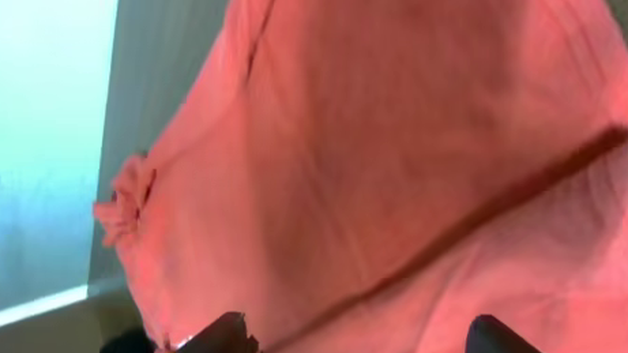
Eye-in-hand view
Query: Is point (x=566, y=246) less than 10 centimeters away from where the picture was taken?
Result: No.
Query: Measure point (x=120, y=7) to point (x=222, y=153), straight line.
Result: 25.4 centimeters.
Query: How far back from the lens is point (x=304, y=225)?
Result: 28.7 centimeters.
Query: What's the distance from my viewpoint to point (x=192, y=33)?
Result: 36.6 centimeters.
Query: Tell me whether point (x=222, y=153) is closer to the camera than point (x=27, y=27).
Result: Yes.
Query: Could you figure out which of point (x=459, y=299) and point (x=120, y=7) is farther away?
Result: Point (x=120, y=7).
